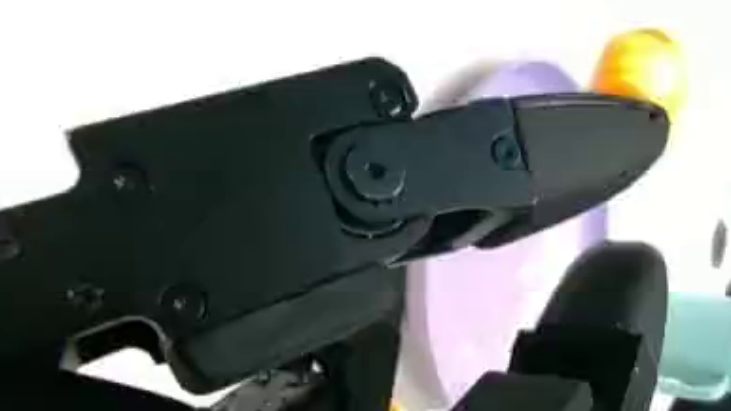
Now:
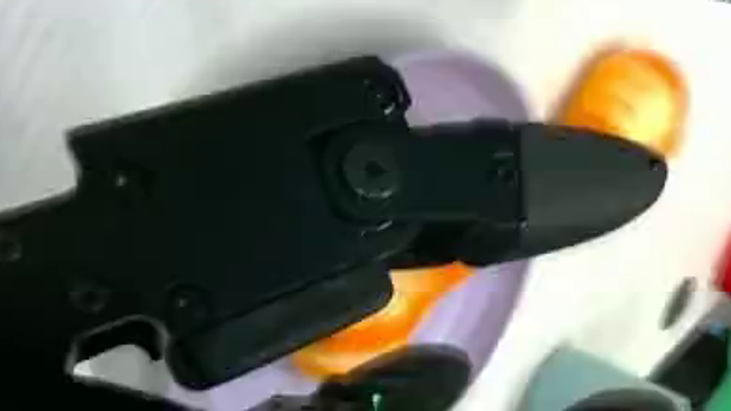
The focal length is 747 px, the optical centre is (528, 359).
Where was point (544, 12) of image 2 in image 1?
[567, 18]
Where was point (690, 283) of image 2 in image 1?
[723, 224]
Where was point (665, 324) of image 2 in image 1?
[716, 262]
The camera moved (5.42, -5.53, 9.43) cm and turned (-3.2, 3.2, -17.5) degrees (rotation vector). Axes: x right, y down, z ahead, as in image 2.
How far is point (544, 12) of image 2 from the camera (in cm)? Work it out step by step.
In image 1: (567, 18)
Lens distortion: small
Corrected for the turn = (567, 18) rotated by (3.2, -3.2, 17.5) degrees = (636, -9)
Disparity in x = 636 - 544 = 92 px
Pixels from centre = 636 - 528 = 108 px
Depth = (focal length * move right - pixels from centre * move ahead) / disparity = (747 * 5.42 - 108 * 9.43) / 92 = (4048.74 - 1018.44) / 92 = 3030.3 / 92 = 32.9 cm
